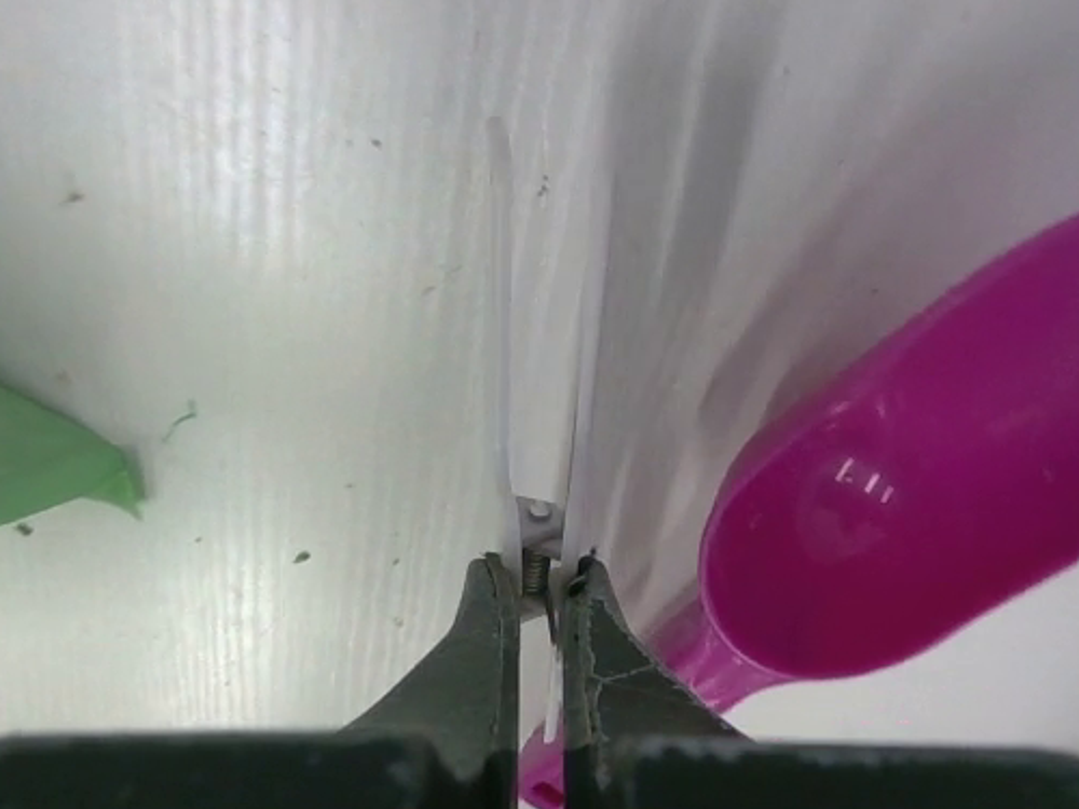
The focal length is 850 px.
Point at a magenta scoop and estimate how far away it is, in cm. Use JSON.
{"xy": [1069, 387], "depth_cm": 14.5}
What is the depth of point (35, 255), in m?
0.193
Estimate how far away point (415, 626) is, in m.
0.253
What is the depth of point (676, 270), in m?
0.185
